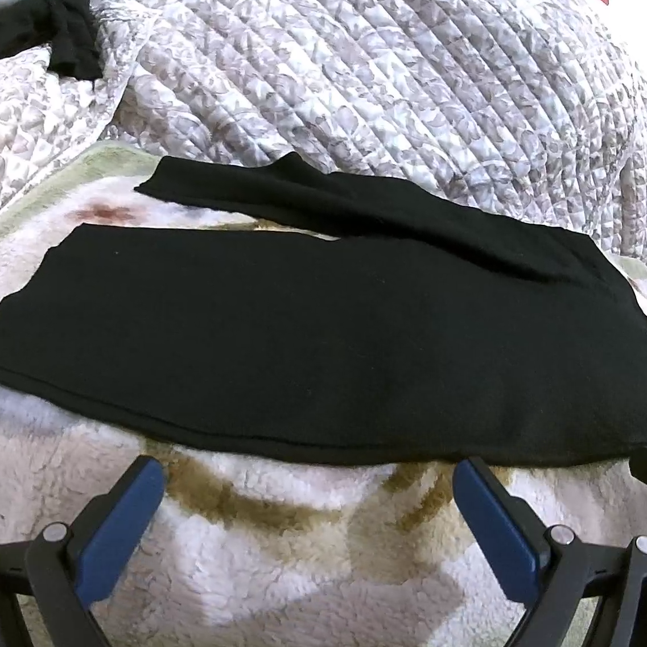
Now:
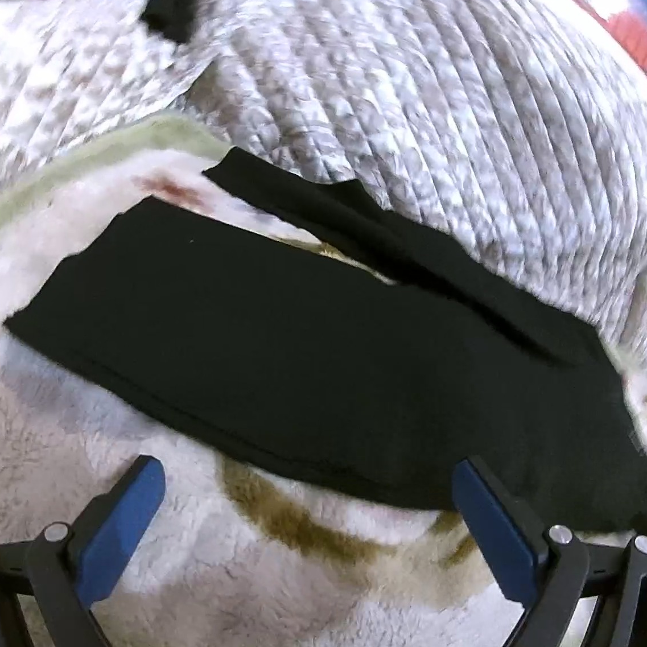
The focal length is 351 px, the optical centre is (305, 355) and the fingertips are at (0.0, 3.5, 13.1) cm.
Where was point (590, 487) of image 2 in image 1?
[611, 408]
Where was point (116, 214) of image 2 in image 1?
[48, 248]
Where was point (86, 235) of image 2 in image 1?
[25, 275]
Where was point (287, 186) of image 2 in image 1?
[222, 178]
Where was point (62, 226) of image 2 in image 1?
[5, 273]
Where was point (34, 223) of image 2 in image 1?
out of view
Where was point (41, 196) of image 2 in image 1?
out of view
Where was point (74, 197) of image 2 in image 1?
[14, 246]
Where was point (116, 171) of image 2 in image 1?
[52, 212]
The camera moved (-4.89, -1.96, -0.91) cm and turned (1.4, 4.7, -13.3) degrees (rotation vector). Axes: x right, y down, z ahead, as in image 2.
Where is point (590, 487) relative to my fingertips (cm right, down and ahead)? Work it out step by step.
In image 1: (611, 408)
Lens distortion: too large to triangulate
Depth ≈ 18.6 cm
Right of the camera ≈ 21.8 cm
Down from the camera ≈ 10.1 cm
Offset = (right, down, depth) − fingertips = (21.8, 10.1, 18.6) − (0.0, 3.5, 13.1) = (21.8, 6.6, 5.5) cm
Between the fingers? no
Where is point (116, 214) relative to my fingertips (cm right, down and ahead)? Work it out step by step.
In image 1: (48, 248)
Lens distortion: too large to triangulate
Depth ≈ 18.2 cm
Right of the camera ≈ -11.7 cm
Down from the camera ≈ -8.8 cm
Offset = (right, down, depth) − fingertips = (-11.7, -8.8, 18.2) − (0.0, 3.5, 13.1) = (-11.7, -12.3, 5.1) cm
Between the fingers? no
